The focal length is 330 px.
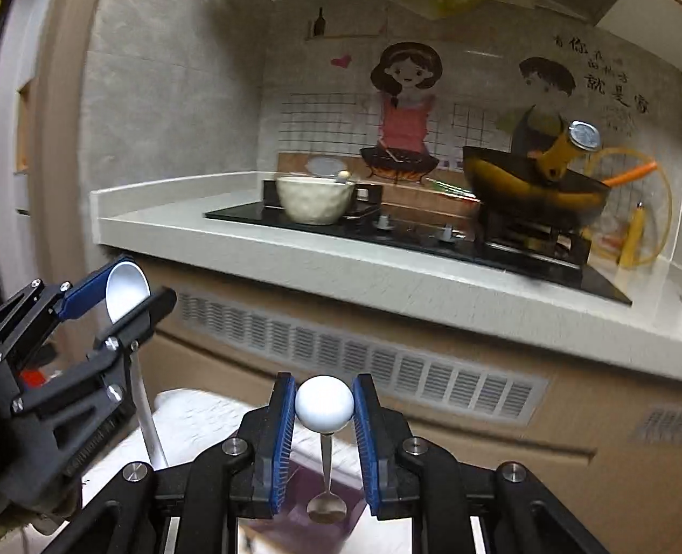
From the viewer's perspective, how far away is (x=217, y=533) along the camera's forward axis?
0.05m

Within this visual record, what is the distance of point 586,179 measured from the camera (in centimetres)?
39.7

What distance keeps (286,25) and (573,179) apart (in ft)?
3.11

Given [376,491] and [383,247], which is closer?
[376,491]

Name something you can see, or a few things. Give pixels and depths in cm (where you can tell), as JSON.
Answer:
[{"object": "lace-covered table", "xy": [196, 415]}, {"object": "purple utensil holder", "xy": [314, 541], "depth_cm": 26.8}, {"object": "cream bowl", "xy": [315, 197], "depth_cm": 46.7}, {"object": "white spoon", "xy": [126, 289], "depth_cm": 16.8}, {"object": "wok", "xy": [530, 189], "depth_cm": 44.3}, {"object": "kitchen counter", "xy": [380, 275], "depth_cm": 36.4}]

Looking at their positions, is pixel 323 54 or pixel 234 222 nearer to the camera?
pixel 234 222

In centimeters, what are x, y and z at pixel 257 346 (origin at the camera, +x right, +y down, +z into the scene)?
(-12.7, 10.6, 48.9)

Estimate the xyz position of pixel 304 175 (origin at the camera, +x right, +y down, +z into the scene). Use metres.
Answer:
(-0.109, -0.313, 0.988)

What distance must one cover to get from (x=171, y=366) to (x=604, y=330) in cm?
72.1

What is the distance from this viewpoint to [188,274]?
49.7 cm

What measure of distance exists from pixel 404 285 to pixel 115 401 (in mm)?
301

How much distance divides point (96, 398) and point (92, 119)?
1.974 feet

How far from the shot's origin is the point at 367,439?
0.08 m

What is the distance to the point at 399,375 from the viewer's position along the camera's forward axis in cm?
42.1

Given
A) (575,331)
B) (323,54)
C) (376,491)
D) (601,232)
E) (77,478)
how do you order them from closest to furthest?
(376,491), (77,478), (575,331), (601,232), (323,54)

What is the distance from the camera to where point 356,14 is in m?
0.77

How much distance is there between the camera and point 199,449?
1.464ft

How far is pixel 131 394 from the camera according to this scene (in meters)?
0.12
